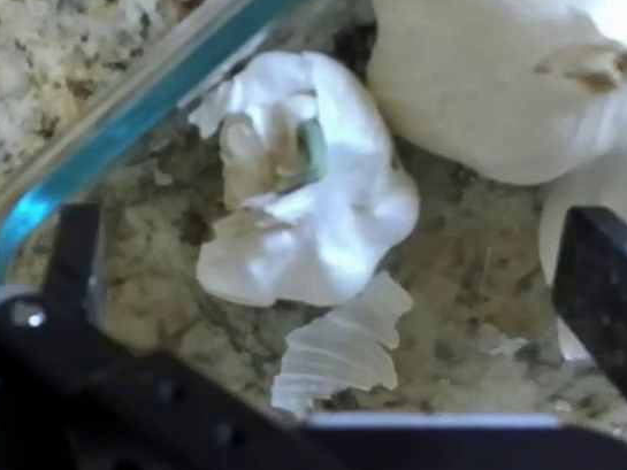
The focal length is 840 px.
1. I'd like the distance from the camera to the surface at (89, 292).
About 125 mm
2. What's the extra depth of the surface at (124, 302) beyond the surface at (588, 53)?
About 58 mm
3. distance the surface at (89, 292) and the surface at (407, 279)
About 106 mm
